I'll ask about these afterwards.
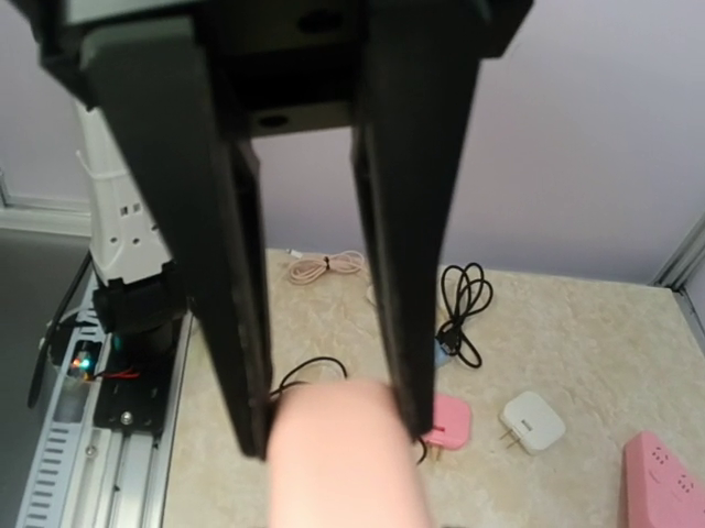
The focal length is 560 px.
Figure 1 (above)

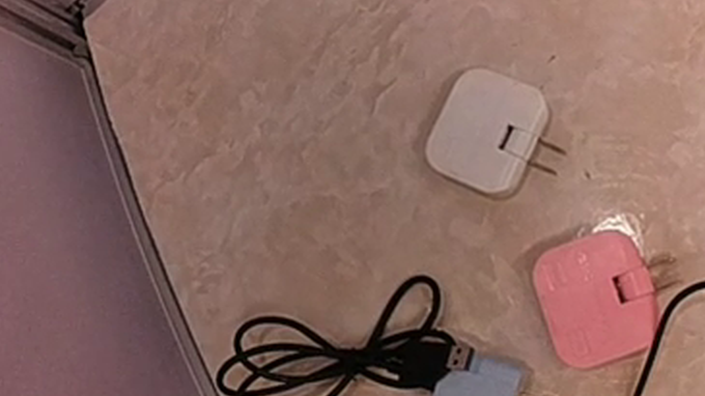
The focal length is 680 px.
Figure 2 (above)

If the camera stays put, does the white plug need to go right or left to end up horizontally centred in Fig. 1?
left

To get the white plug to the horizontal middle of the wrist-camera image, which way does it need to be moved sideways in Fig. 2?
left

